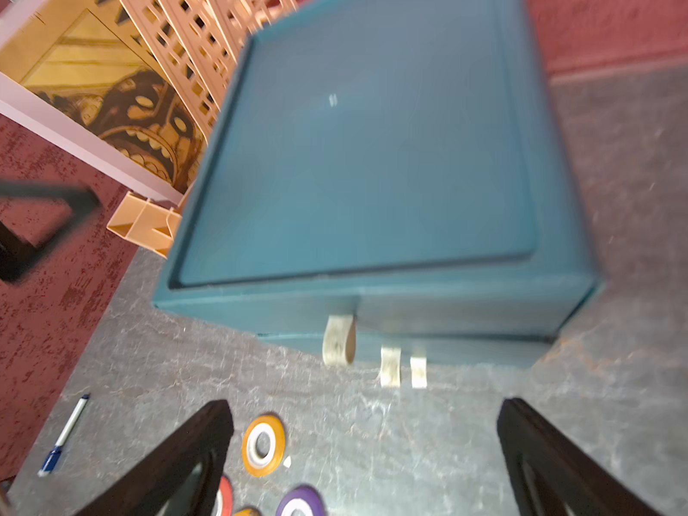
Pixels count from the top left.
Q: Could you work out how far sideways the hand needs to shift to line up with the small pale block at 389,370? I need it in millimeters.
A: Maybe 19 millimeters to the right.
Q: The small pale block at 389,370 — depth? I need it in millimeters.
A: The camera is 193 millimeters from the small pale block at 389,370.
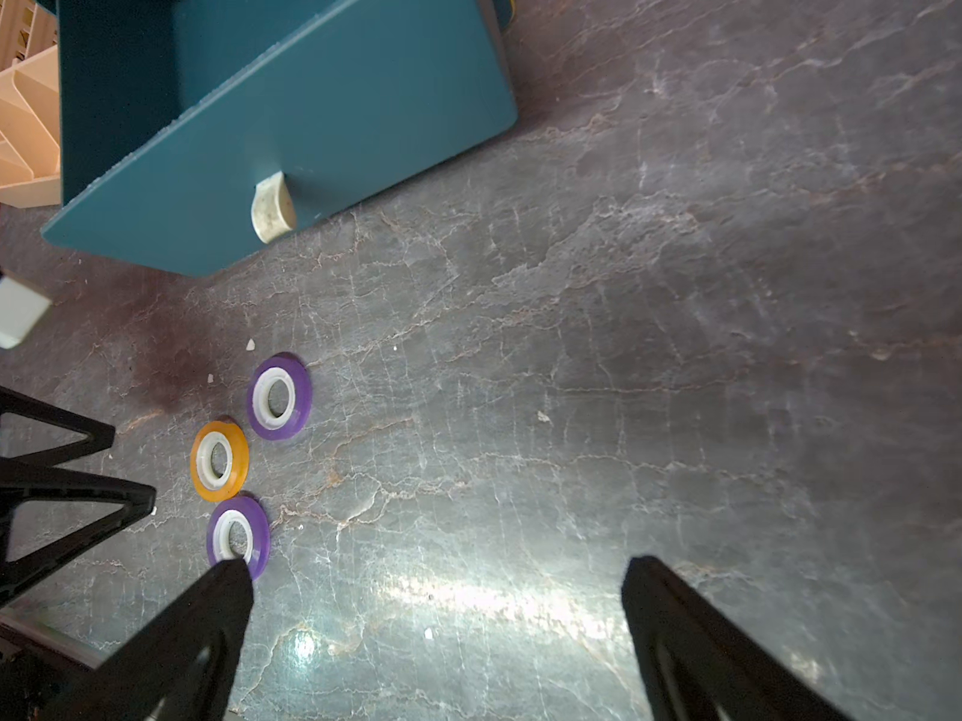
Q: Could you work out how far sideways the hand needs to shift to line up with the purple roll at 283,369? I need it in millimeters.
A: Maybe 103 millimeters to the left.
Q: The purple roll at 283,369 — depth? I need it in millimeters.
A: The camera is 278 millimeters from the purple roll at 283,369.
